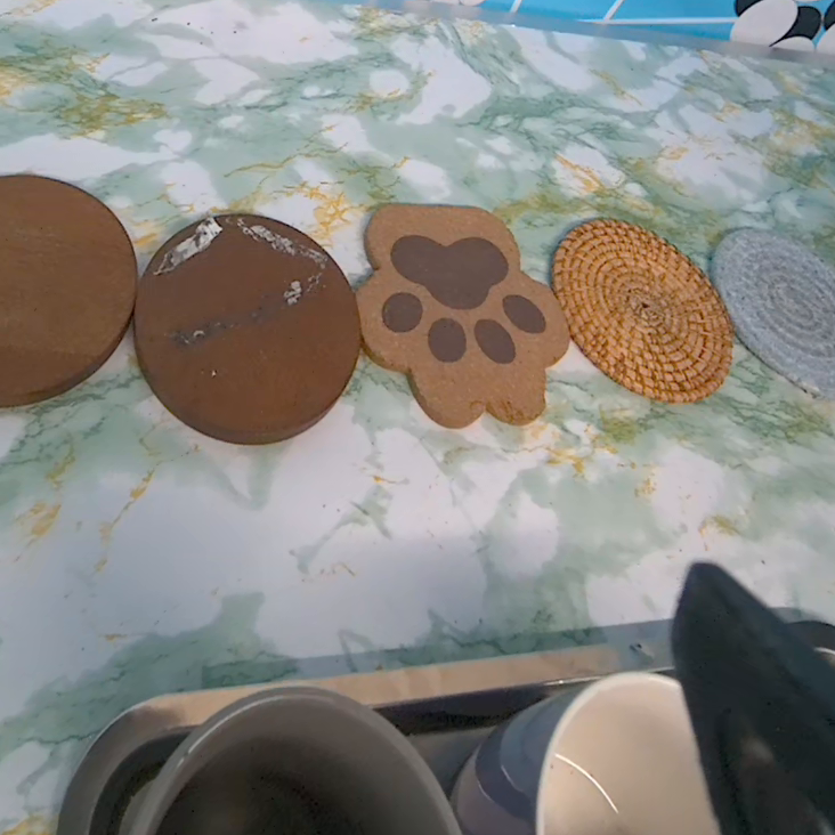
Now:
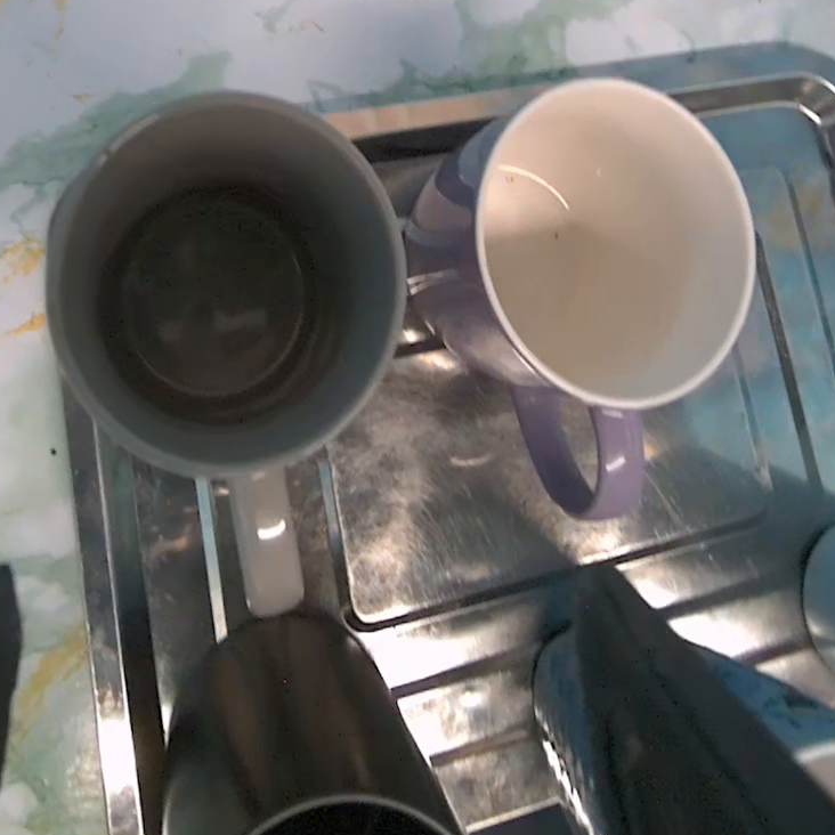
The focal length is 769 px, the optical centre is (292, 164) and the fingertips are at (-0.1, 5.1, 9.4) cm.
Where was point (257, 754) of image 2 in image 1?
out of view
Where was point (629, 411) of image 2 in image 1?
out of view
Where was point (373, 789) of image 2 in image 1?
out of view
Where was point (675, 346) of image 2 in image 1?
out of view
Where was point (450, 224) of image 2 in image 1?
[500, 833]
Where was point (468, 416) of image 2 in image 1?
out of view
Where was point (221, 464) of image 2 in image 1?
out of view
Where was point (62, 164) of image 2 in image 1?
[82, 719]
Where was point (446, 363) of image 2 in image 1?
out of view
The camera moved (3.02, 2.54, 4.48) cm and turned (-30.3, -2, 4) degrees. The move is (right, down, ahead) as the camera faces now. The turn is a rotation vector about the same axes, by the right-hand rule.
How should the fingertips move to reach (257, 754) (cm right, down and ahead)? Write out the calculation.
Same point in image 1: out of view, so can't triangulate
Estimated depth ≈ 19.4 cm
Right of the camera ≈ -0.9 cm
Down from the camera ≈ 14.0 cm
Offset = (right, down, depth) - fingertips = (-0.9, 14.0, 19.4) - (-0.1, 5.1, 9.4) = (-0.8, 8.9, 10.0) cm
Would closing now pinch that exact spot? no
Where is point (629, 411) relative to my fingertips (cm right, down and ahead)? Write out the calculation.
Same point in image 1: out of view, so can't triangulate
Estimated depth ≈ 20.9 cm
Right of the camera ≈ 9.1 cm
Down from the camera ≈ 6.3 cm
Offset = (right, down, depth) - fingertips = (9.1, 6.3, 20.9) - (-0.1, 5.1, 9.4) = (9.2, 1.2, 11.5) cm
Would closing now pinch that exact spot? no
